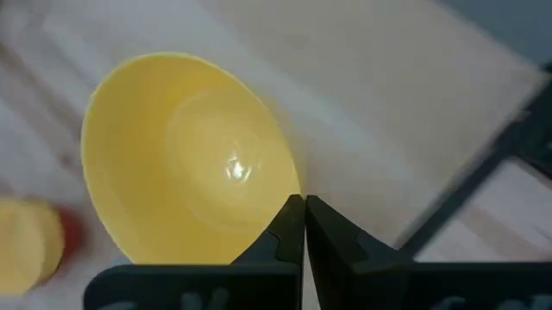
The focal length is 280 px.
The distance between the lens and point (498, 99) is 31.6 centimetres.
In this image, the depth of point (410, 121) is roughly 33.3 centimetres.
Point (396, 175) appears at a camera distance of 33.4 centimetres.
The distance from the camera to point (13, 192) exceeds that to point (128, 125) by 28.1 centimetres.
